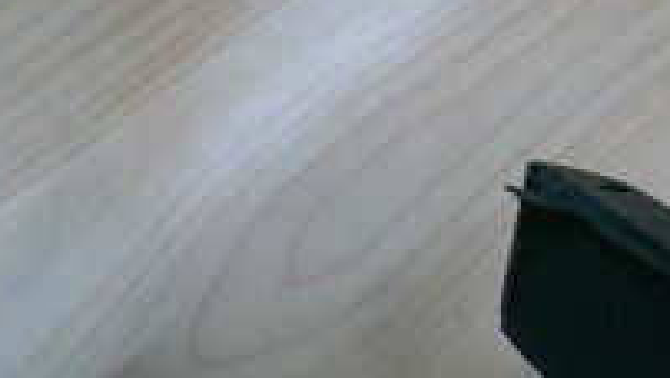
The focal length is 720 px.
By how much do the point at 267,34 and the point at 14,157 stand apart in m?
0.06

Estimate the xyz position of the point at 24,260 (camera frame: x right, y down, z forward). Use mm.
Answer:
(-58, 13, 127)

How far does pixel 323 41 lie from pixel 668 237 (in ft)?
0.28

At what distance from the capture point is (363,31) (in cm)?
15.4

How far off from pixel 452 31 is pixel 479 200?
3.8 centimetres

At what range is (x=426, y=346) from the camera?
0.13 metres

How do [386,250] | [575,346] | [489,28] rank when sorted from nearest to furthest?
1. [575,346]
2. [386,250]
3. [489,28]

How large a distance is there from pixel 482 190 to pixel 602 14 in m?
0.05

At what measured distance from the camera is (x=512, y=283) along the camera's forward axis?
4.13 inches

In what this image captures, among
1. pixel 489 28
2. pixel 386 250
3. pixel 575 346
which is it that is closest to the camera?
pixel 575 346

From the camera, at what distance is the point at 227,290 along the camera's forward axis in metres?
0.13

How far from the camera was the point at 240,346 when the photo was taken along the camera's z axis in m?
0.12

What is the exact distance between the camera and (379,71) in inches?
5.91

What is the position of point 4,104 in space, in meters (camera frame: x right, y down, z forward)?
(-0.069, -0.018, 0.143)

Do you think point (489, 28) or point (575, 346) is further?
point (489, 28)

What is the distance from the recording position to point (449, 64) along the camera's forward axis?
0.496 feet

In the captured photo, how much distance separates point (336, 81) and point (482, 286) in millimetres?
49

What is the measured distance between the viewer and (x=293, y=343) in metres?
0.12

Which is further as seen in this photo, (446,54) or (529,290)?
(446,54)

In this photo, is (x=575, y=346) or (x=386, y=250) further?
(x=386, y=250)

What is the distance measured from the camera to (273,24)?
0.507ft

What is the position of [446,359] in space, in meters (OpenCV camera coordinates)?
(0.018, 0.029, 0.125)
